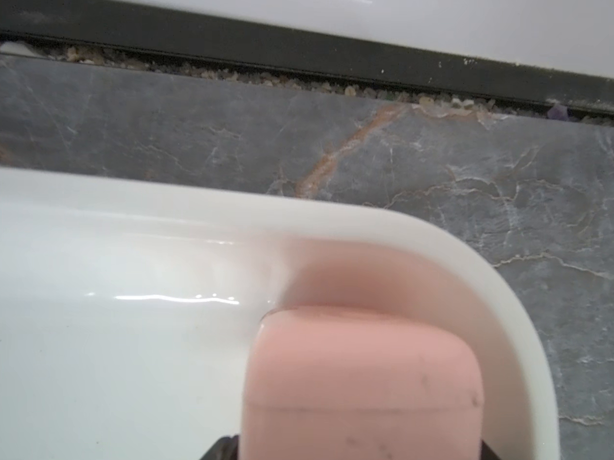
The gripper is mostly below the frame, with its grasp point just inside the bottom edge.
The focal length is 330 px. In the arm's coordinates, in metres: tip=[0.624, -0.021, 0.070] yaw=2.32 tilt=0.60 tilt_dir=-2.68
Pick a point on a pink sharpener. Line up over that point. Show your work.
Pink sharpener: pixel (363, 421)
Where the gripper would land: (352, 452)
Gap right in the image ≈ -0.004 m
Gap up in the image ≈ 0.019 m
Image right, in the arm's axes = (cos(yaw), sin(yaw)) = (cos(2.32), sin(2.32)) = (-0.681, 0.732)
Image up, in the arm's axes = (-sin(yaw), cos(yaw)) = (-0.732, -0.681)
Move = gap right × image right + gap up × image up = -0.004 × (-0.681, 0.732) + 0.019 × (-0.732, -0.681) = (-0.011, -0.016) m
New position = tip + move = (0.624, -0.021) + (-0.011, -0.016) = (0.613, -0.037) m
Distance to move = √((-0.011)² + (-0.016)²) = 0.019 m
Lined up to begin with (within 0.02 m)? 0.019 < 0.02, so yes
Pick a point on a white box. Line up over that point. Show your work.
White box: pixel (529, 380)
Where the gripper would land: (352, 452)
Gap right in the image ≈ 0.040 m
Gap up in the image ≈ 0.023 m
Image right, in the arm's axes = (cos(yaw), sin(yaw)) = (cos(2.32), sin(2.32)) = (-0.681, 0.732)
Image up, in the arm's axes = (-sin(yaw), cos(yaw)) = (-0.732, -0.681)
Move = gap right × image right + gap up × image up = 0.040 × (-0.681, 0.732) + 0.023 × (-0.732, -0.681) = (-0.044, 0.014) m
New position = tip + move = (0.624, -0.021) + (-0.044, 0.014) = (0.580, -0.007) m
Distance to move = √((-0.044)² + 0.014²) = 0.046 m
Lined up to begin with (within 0.02 m)? 0.046 ≥ 0.02, so no
